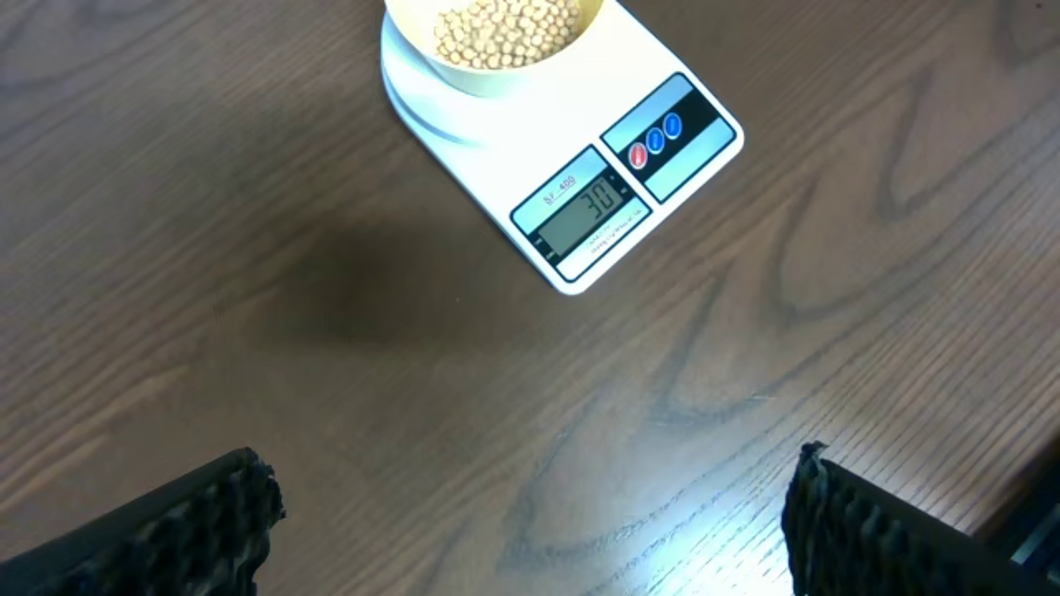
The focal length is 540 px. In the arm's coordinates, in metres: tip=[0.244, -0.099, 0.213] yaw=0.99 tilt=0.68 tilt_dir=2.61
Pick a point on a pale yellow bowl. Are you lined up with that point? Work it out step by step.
Pale yellow bowl: pixel (496, 40)
Going straight down, the gripper lands at: (546, 441)
Offset right in the image ≈ -0.027 m
Offset up in the image ≈ 0.218 m
Image right, in the arm's axes = (cos(yaw), sin(yaw)) = (cos(0.99), sin(0.99)) = (0.549, 0.836)
Image up, in the arm's axes = (-sin(yaw), cos(yaw)) = (-0.836, 0.549)
Move = offset right * image right + offset up * image up = -0.027 * (0.549, 0.836) + 0.218 * (-0.836, 0.549) = (-0.197, 0.097) m
New position = tip + move = (0.244, -0.099) + (-0.197, 0.097) = (0.047, -0.002) m
Distance to move = sqrt((-0.197)^2 + 0.097^2) = 0.220 m
Lined up (within 0.02 m)? 0.220 >= 0.02, so no
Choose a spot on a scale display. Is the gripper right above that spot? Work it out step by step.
Scale display: pixel (578, 211)
Going straight down, the gripper lands at: (546, 441)
Offset right in the image ≈ 0.020 m
Offset up in the image ≈ 0.132 m
Image right, in the arm's axes = (cos(yaw), sin(yaw)) = (cos(0.99), sin(0.99)) = (0.549, 0.836)
Image up, in the arm's axes = (-sin(yaw), cos(yaw)) = (-0.836, 0.549)
Move = offset right * image right + offset up * image up = 0.020 * (0.549, 0.836) + 0.132 * (-0.836, 0.549) = (-0.099, 0.089) m
New position = tip + move = (0.244, -0.099) + (-0.099, 0.089) = (0.145, -0.010) m
Distance to move = sqrt((-0.099)^2 + 0.089^2) = 0.133 m
Lined up (within 0.02 m)? 0.133 >= 0.02, so no
